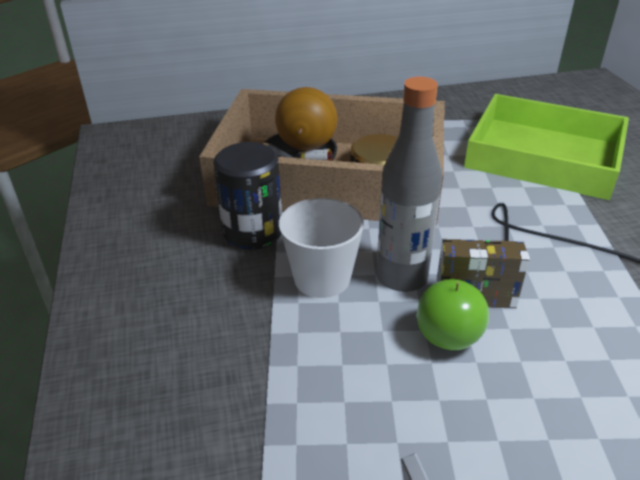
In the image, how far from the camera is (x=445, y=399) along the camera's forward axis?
564mm

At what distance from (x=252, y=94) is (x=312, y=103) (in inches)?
6.11

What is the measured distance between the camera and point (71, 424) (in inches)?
21.63

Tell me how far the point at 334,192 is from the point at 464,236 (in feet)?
0.555

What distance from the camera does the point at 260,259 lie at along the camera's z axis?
2.384 feet

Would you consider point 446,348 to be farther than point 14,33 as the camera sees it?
No

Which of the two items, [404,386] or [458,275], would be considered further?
[458,275]

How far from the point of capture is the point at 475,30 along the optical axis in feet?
4.068

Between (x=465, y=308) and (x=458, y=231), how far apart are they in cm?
20.7

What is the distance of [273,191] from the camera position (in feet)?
2.299

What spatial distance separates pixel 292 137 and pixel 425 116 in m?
0.275

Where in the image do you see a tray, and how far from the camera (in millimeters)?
(552, 139), 935 millimeters

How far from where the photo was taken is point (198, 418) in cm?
55.3

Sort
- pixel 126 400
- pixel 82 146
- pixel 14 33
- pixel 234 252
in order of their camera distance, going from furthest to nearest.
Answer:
pixel 14 33 → pixel 82 146 → pixel 234 252 → pixel 126 400

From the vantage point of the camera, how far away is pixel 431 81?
1.840 ft

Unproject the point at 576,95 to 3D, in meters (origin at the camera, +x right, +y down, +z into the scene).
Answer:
(0.445, -0.251, 1.065)

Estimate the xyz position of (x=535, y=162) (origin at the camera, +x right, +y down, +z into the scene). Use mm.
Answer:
(290, -104, 827)

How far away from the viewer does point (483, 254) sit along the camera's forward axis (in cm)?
61.7
